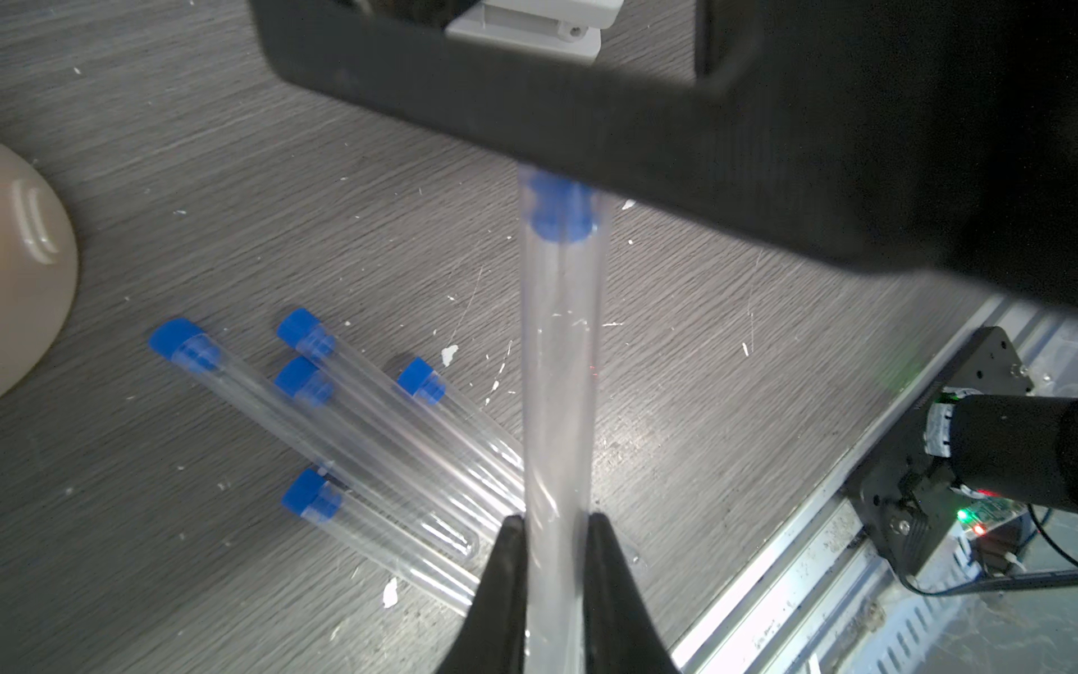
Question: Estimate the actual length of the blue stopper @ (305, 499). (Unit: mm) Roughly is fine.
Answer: About 22 millimetres

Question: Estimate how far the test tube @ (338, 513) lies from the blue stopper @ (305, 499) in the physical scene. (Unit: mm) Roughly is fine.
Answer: About 15 millimetres

